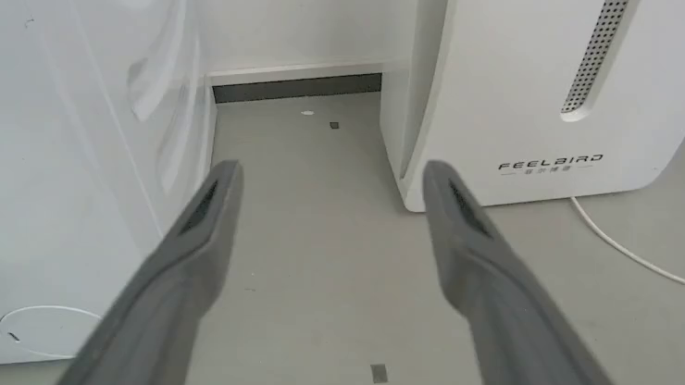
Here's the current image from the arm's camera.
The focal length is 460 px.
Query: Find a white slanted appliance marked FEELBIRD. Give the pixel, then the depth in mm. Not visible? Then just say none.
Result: (x=566, y=4), 440 mm
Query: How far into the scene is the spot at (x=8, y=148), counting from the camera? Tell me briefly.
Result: Depth: 292 mm.
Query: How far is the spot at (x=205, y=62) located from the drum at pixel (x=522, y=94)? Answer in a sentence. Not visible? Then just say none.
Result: none
